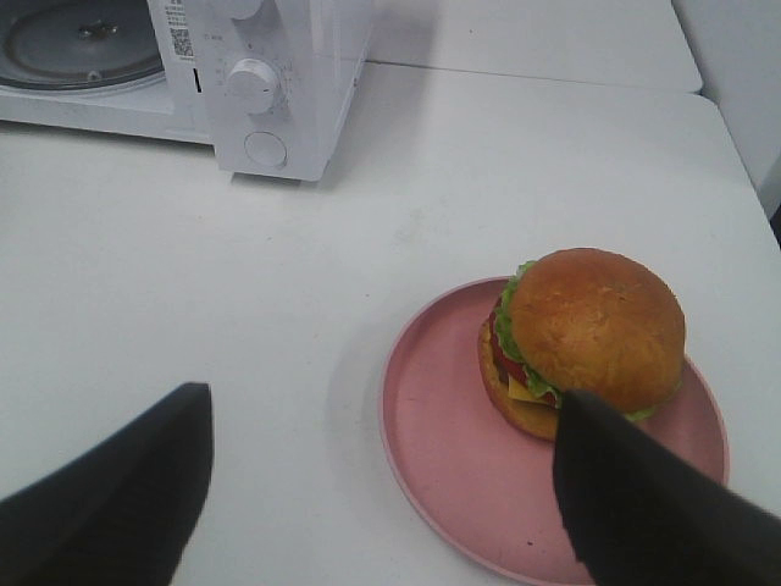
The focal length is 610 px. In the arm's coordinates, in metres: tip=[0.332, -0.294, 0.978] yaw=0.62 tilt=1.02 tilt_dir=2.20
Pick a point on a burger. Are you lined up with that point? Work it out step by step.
Burger: pixel (586, 341)
Spot straight below the gripper: below the image
Error right in the image ~ 0.102 m
Error up in the image ~ 0.112 m
Image right, in the arm's axes = (cos(yaw), sin(yaw)) = (cos(0.62), sin(0.62)) = (0.814, 0.581)
Image up, in the arm's axes = (-sin(yaw), cos(yaw)) = (-0.581, 0.814)
Move = error right * image right + error up * image up = 0.102 * (0.814, 0.581) + 0.112 * (-0.581, 0.814) = (0.018, 0.150) m
Target = tip + move = (0.332, -0.294) + (0.018, 0.150) = (0.350, -0.144) m
Length of the move = sqrt(0.018**2 + 0.150**2) = 0.151 m
Lined up (within 0.02 m)? 0.151 >= 0.02, so no
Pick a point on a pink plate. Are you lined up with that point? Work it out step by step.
Pink plate: pixel (454, 469)
Spot straight below the gripper: below the image
Error right in the image ~ 0.042 m
Error up in the image ~ 0.079 m
Image right, in the arm's axes = (cos(yaw), sin(yaw)) = (cos(0.62), sin(0.62)) = (0.814, 0.581)
Image up, in the arm's axes = (-sin(yaw), cos(yaw)) = (-0.581, 0.814)
Move = error right * image right + error up * image up = 0.042 * (0.814, 0.581) + 0.079 * (-0.581, 0.814) = (-0.012, 0.089) m
Target = tip + move = (0.332, -0.294) + (-0.012, 0.089) = (0.320, -0.205) m
Length of the move = sqrt((-0.012)**2 + 0.089**2) = 0.090 m
Lined up (within 0.02 m)? 0.090 >= 0.02, so no
